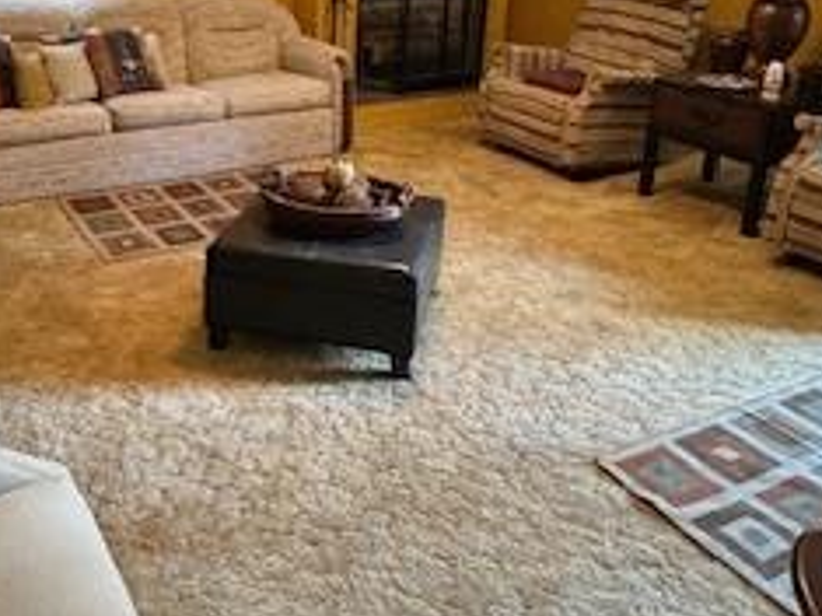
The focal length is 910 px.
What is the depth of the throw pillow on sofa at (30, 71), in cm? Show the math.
Edges: (29, 42), (36, 109)
Physical size ≈ 33.4 cm
Size in the image = √((36 - 29)² + (109 - 42)²) = 67 px
Distance from the camera = focal length × physical size / size in the image = 910 × 33.4 / 67 = 453.6 cm
